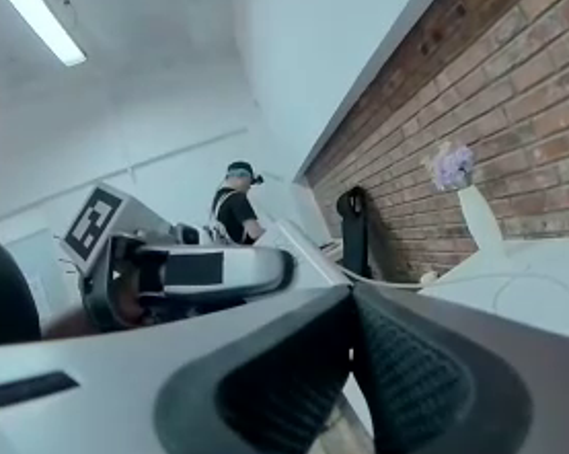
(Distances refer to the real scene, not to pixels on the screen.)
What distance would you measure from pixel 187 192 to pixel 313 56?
2.201 meters

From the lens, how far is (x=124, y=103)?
3024 millimetres

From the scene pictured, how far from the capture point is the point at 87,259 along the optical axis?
223mm

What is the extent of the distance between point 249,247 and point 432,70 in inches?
34.00

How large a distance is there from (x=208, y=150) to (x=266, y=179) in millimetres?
659

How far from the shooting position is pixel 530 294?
493 mm

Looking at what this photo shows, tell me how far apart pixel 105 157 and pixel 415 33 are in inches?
125.42

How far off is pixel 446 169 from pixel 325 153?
1.521m

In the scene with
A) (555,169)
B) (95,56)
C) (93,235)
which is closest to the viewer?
(93,235)

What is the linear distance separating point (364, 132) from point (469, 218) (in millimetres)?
829

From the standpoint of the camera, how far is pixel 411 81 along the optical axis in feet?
2.898

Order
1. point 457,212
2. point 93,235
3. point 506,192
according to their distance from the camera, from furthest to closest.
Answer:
point 457,212
point 506,192
point 93,235

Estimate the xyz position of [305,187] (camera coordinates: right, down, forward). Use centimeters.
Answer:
(20.4, -39.1, 316.5)

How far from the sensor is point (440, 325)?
0.082 metres

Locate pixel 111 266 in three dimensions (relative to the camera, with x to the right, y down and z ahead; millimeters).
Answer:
(-119, 31, 216)

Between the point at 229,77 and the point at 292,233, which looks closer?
the point at 292,233

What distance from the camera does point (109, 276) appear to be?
21.3 cm

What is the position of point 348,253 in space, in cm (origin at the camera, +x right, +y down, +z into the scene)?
(37.1, 16.6, 185.2)

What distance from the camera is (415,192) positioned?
119.7 centimetres

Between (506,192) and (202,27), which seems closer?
(506,192)

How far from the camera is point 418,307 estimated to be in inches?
3.74

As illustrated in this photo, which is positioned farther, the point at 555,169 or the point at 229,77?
the point at 229,77

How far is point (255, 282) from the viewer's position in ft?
0.619
